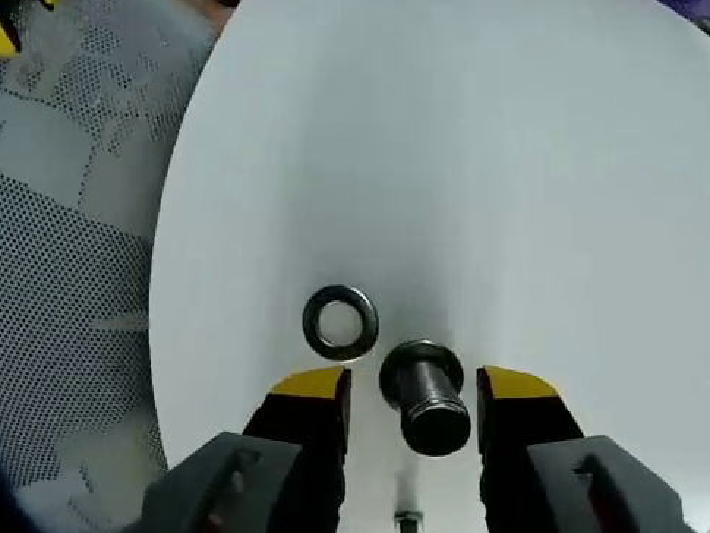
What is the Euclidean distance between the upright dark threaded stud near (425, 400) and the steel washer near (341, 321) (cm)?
Roughly 7.5 cm.

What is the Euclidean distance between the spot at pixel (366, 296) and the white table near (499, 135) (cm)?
Roughly 11.4 cm.

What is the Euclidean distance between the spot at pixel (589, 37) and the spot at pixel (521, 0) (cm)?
Roughly 6.5 cm.

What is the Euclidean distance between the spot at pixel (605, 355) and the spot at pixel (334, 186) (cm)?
Roughly 18.0 cm.

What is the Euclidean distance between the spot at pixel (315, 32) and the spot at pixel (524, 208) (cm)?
Roughly 18.2 cm.

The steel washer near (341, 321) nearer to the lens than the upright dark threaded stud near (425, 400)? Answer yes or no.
no

